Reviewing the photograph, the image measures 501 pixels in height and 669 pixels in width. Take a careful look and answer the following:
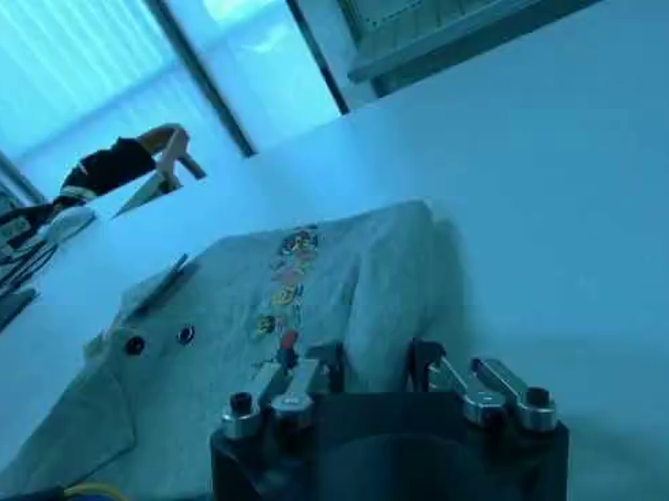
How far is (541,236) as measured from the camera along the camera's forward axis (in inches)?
9.67

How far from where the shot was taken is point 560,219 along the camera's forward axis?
248mm

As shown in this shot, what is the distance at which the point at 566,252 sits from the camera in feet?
0.728

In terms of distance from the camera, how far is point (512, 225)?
0.265 meters

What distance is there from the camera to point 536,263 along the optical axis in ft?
0.747
